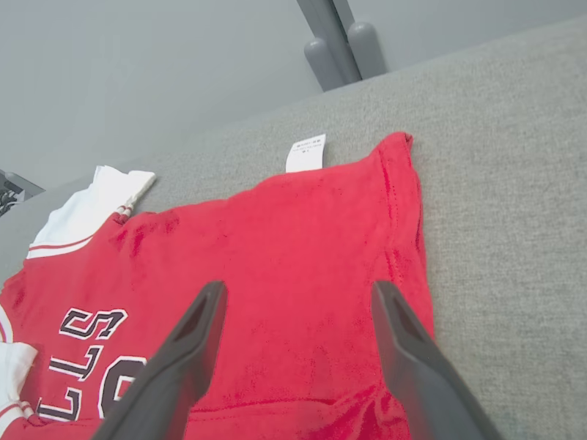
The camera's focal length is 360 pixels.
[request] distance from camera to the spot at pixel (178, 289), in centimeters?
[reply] Depth: 24.0cm.
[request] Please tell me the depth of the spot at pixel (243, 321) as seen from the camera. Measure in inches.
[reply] That's 7.9in.
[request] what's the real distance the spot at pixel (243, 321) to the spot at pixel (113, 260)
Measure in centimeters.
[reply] The distance is about 15.1cm.
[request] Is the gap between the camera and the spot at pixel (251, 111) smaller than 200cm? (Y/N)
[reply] Y
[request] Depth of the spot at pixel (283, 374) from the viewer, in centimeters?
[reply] 17.2cm.
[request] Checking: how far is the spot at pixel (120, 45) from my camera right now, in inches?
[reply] That's 24.4in.
